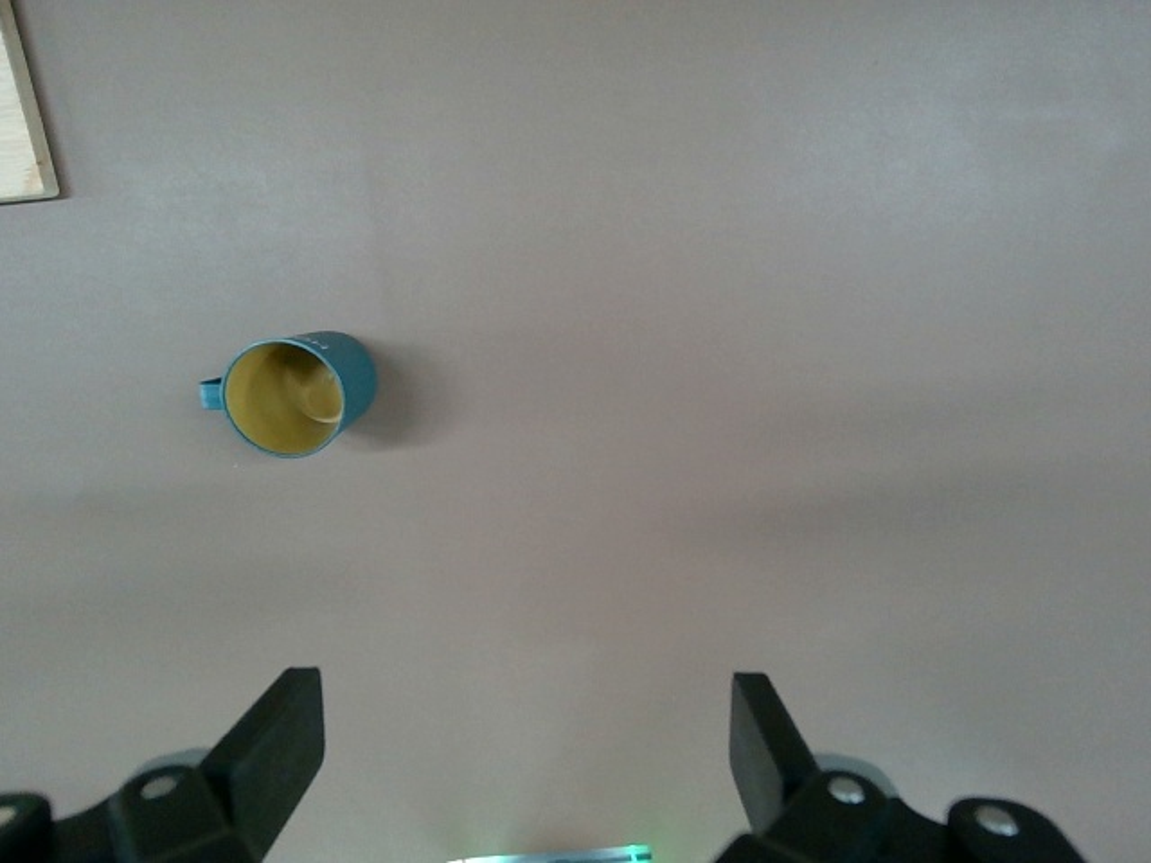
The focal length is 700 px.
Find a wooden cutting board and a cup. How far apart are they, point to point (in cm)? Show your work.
Wooden cutting board: at (33, 157), depth: about 50.4 cm
Cup: at (294, 391), depth: about 55.5 cm
Difference across the image: about 24.0 cm
Depth difference = 55.5 - 50.4 = 5.1 cm
Straight-line distance = sqrt(difference across the image^2 + depth difference^2) = sqrt(24.0^2 + 5.1^2) = 24.5 cm
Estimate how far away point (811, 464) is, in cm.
58.3
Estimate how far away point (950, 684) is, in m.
0.635
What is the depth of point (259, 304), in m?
0.543
